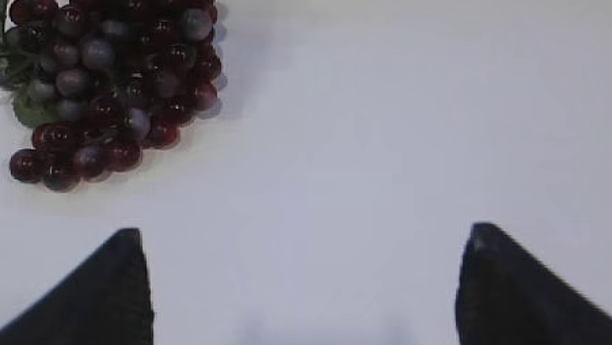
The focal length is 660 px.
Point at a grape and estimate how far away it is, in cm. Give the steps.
Pixel: (26, 163)
Edges: (26, 148), (26, 182)
Apparent span = 182 − 148 = 34 px
Actual span ≈ 1.9 cm
Distance from the camera = focal length × actual span ÷ apparent span = 660 × 1.9 ÷ 34 = 36.9 cm
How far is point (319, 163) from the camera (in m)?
0.391
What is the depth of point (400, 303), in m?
0.343
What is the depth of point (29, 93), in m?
0.389
